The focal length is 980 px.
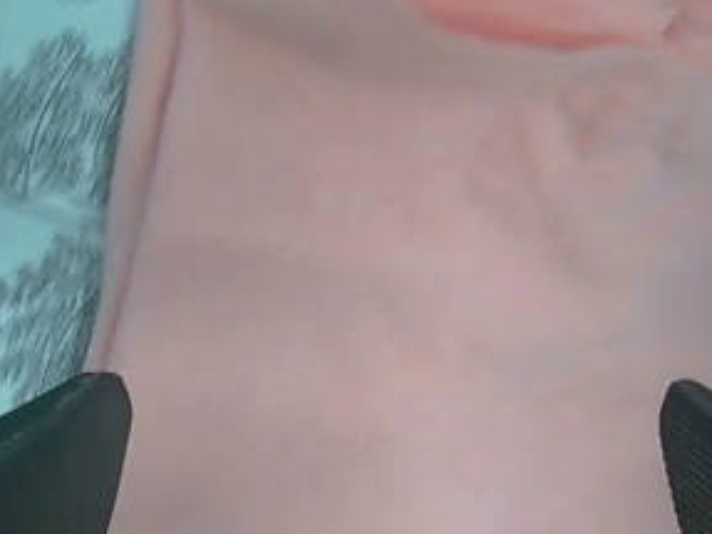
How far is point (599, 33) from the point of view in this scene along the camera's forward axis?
0.239m

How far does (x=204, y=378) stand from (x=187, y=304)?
0.67 inches

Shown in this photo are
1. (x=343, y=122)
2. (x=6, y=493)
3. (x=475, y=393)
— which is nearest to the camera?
(x=6, y=493)

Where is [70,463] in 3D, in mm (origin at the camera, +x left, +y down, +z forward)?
(37, 26, 128)

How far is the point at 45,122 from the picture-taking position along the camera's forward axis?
0.205m

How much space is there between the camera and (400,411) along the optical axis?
24.1cm

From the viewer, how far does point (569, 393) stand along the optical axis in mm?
256

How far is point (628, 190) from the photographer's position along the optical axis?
25.5 cm

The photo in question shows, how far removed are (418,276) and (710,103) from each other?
9.4cm

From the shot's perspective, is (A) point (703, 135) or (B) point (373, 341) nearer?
(B) point (373, 341)

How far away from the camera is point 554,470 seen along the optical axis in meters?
0.258

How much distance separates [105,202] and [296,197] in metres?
0.042

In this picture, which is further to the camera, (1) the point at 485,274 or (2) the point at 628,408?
(2) the point at 628,408

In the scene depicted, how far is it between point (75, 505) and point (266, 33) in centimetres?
11.7

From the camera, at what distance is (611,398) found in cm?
26.1

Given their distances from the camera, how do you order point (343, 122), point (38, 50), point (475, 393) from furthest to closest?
point (475, 393)
point (343, 122)
point (38, 50)

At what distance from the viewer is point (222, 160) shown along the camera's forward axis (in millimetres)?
215

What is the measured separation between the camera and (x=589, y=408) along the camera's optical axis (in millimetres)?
259

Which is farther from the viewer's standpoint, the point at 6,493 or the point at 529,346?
the point at 529,346

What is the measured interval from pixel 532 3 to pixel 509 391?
96mm

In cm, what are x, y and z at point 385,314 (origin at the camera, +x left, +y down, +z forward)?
(-0.7, 1.1, 23.6)

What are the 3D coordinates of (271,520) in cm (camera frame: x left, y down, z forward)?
(2.0, 5.9, 22.8)

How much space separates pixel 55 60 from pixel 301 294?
0.073 meters
